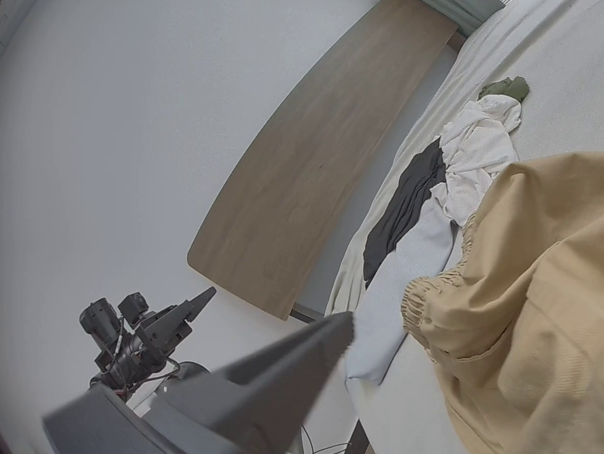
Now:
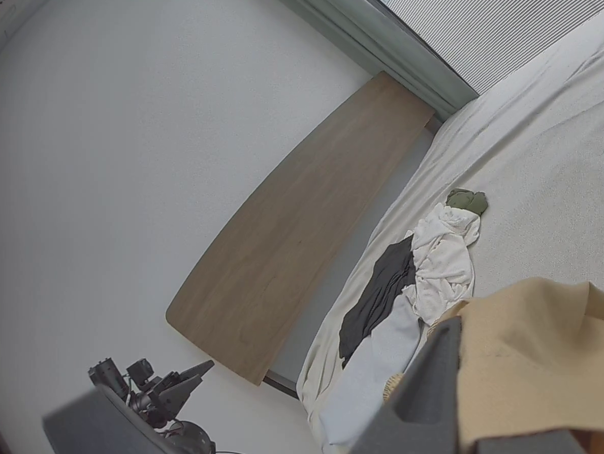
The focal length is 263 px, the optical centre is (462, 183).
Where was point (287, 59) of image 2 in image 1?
out of view
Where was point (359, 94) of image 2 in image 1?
[375, 12]
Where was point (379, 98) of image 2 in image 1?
[397, 15]
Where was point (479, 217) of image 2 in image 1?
[520, 102]
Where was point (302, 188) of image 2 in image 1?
[320, 111]
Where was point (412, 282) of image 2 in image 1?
[442, 180]
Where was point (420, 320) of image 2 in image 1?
[452, 223]
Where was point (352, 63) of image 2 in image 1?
out of view
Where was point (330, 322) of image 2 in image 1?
[356, 245]
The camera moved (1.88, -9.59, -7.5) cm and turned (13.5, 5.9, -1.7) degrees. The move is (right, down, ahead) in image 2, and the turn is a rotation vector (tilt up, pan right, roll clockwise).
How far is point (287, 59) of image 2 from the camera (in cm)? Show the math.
In image 1: out of view, so can't triangulate
Depth by eye ~ 111.2 cm
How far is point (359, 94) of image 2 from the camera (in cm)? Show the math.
In image 1: (375, 12)
Lens distortion: too large to triangulate
Depth by eye ~ 124.8 cm
